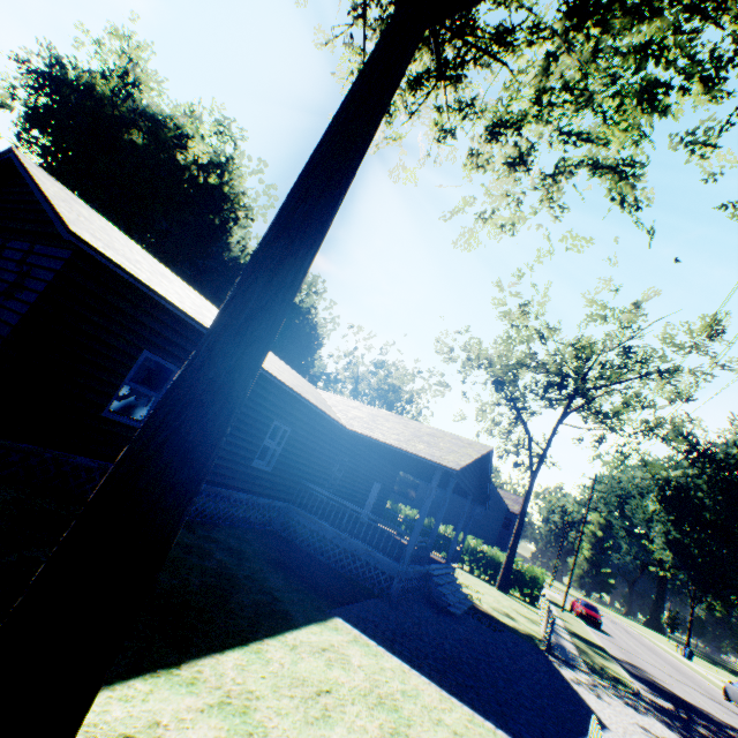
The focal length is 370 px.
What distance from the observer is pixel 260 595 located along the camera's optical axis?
7688 mm

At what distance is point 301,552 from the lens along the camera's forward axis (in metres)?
12.5

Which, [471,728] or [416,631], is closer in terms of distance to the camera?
[471,728]

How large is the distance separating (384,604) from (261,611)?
17.1 feet

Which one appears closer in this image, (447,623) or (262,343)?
(262,343)

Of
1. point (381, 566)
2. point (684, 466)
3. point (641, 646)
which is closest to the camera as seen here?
point (381, 566)

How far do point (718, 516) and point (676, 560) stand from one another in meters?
9.61

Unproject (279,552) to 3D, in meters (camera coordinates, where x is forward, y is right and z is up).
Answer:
(11.31, -2.74, -5.64)

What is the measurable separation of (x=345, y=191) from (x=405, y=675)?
27.9 ft

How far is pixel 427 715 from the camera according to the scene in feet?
19.9

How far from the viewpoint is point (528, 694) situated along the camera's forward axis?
9.02m

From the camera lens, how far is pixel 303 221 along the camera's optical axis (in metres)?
3.89

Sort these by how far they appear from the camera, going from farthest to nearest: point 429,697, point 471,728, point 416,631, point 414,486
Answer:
point 414,486
point 416,631
point 429,697
point 471,728

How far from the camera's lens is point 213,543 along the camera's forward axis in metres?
9.49

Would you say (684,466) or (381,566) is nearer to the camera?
(381,566)

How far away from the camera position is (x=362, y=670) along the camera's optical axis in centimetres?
655

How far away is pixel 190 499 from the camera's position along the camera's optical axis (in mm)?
3230

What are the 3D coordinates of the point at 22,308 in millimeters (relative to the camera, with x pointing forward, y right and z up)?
(6375, -5987, 1046)

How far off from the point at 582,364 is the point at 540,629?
15556 millimetres

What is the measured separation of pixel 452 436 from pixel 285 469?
7.98 meters

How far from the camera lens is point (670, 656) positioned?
35688mm

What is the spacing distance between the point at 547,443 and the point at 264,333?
2955 centimetres

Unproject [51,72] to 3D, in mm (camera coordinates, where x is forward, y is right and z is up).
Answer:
(32000, -27550, 25750)
